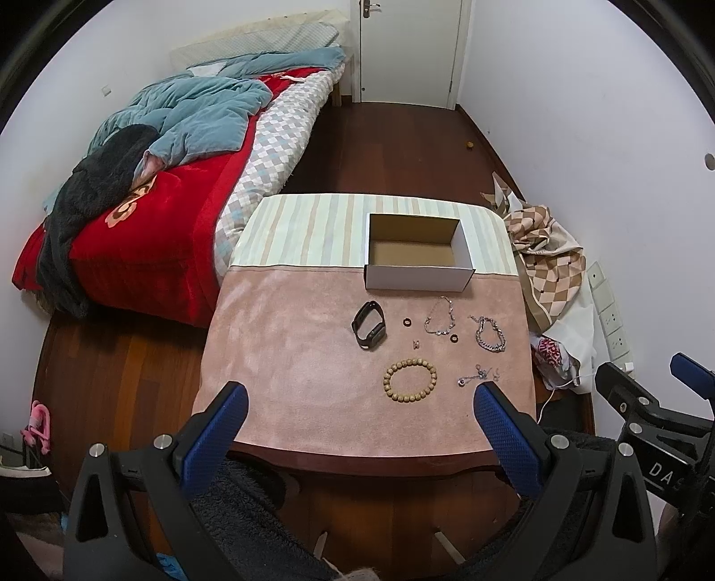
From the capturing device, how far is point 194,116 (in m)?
0.647

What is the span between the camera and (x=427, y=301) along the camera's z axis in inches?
18.37

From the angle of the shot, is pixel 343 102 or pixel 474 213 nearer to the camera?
pixel 474 213

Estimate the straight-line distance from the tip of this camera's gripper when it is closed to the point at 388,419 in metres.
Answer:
0.277

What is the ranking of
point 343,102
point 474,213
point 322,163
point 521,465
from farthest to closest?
point 343,102, point 322,163, point 474,213, point 521,465

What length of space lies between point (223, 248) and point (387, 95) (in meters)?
2.269

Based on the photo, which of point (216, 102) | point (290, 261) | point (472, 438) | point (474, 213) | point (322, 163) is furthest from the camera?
point (322, 163)

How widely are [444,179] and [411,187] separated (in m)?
0.230

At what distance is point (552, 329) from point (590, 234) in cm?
40.8

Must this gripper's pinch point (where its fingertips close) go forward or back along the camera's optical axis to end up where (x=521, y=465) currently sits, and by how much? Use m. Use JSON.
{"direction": "back", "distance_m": 0.065}

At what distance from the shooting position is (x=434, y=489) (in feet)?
2.167

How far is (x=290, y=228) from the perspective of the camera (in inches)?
21.75

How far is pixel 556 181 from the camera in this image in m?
0.893

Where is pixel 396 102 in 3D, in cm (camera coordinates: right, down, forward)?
(32.8, -180.2, 195.8)

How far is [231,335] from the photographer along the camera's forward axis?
43.3cm

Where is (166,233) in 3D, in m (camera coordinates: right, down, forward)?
(-0.438, -0.159, 0.496)

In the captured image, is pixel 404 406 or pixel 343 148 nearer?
pixel 404 406

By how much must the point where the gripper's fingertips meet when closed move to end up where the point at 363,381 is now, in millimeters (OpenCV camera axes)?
(6, 82, 269)

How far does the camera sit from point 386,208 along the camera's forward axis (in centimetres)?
58.3

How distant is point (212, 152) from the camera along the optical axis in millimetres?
637

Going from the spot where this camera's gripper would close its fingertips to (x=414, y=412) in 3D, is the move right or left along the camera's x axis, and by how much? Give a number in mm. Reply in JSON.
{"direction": "right", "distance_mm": 80}

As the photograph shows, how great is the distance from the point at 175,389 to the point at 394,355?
2.744 ft

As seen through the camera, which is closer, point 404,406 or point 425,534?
point 404,406

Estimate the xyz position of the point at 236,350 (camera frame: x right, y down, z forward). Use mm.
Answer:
(-205, 78, 420)

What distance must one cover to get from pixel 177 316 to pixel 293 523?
70.3 centimetres

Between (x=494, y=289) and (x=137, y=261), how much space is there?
2.720 ft

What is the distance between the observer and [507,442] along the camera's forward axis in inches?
3.00
